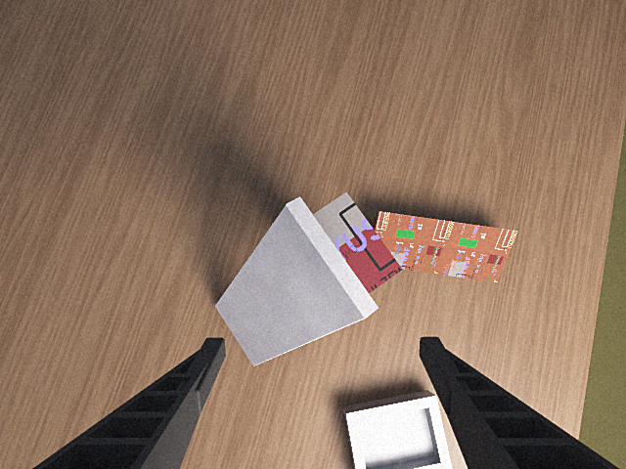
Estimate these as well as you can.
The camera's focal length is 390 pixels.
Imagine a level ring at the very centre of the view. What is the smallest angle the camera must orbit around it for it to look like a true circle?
approx. 10 degrees
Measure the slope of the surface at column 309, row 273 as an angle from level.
approx. 65 degrees
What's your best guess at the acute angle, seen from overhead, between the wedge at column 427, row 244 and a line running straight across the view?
approx. 8 degrees
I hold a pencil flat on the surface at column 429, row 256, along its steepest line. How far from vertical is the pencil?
approx. 53 degrees
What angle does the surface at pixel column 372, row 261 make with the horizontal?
approx. 0 degrees
